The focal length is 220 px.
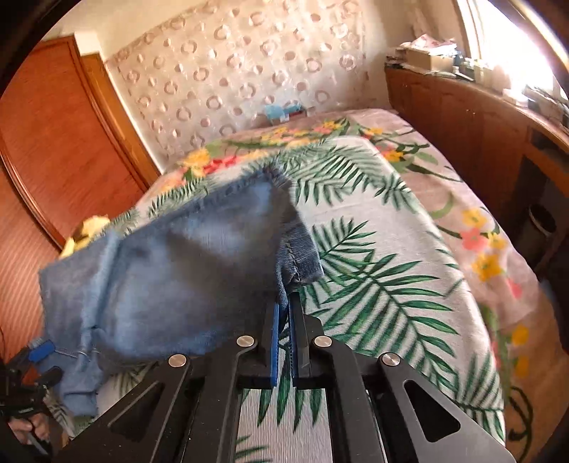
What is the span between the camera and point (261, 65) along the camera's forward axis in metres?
1.450

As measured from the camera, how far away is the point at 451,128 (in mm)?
858

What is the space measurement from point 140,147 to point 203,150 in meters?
1.076

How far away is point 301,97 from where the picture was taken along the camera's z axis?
5.409ft

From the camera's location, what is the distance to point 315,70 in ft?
4.797

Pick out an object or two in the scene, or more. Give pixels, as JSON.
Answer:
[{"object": "pant leg", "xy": [213, 270]}, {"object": "bedspread", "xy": [384, 270]}, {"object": "wooden cabinet", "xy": [473, 118]}]

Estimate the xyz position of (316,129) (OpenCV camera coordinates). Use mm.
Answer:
(201, -701, 1224)

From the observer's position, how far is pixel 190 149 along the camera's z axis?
1969mm

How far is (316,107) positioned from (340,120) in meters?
0.613

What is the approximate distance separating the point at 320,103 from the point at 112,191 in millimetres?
1710

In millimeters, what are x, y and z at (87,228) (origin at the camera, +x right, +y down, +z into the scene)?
(-803, -83, 698)

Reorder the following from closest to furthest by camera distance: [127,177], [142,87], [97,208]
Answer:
1. [97,208]
2. [127,177]
3. [142,87]

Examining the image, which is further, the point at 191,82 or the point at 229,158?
the point at 191,82

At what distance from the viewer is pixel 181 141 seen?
1897 millimetres

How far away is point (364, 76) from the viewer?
4.762ft

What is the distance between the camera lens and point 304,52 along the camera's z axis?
1.344 m

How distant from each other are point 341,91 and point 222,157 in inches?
47.59

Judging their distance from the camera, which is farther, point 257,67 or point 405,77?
point 257,67
